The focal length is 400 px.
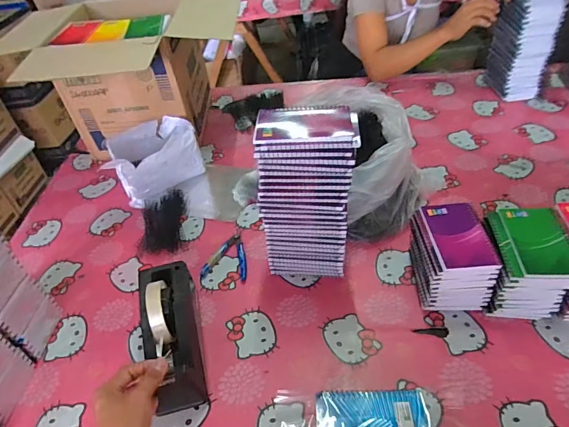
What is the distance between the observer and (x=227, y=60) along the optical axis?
248.5 cm

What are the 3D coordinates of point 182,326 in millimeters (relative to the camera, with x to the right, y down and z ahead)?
(-149, 165, 587)

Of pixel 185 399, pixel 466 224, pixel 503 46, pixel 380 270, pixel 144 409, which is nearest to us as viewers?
pixel 144 409

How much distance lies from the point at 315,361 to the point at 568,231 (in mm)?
424

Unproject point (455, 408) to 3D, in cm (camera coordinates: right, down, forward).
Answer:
(23.2, 26.4, 54.5)

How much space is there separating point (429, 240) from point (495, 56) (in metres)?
0.76

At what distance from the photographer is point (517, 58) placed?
3.322 ft

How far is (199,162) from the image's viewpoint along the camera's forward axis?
3.060ft

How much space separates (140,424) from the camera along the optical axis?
434 mm

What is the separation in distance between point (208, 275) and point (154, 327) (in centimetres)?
20.2

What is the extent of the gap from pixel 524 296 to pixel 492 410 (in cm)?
17.3

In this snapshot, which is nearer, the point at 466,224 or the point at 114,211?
the point at 466,224

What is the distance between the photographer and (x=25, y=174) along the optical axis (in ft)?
7.41

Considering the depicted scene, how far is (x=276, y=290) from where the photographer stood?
708 mm

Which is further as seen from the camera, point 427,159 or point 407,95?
point 407,95

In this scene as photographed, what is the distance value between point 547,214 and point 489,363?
0.25 m

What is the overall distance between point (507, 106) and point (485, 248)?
2.157ft

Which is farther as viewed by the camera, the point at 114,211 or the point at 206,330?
the point at 114,211

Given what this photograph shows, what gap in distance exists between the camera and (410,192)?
805mm

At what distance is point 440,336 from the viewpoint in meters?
0.62

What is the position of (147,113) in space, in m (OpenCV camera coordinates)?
(-0.332, -0.243, 0.972)

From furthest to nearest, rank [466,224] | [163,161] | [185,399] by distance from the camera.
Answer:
[163,161] > [466,224] > [185,399]

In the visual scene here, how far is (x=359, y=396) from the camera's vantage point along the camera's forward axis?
0.51 meters
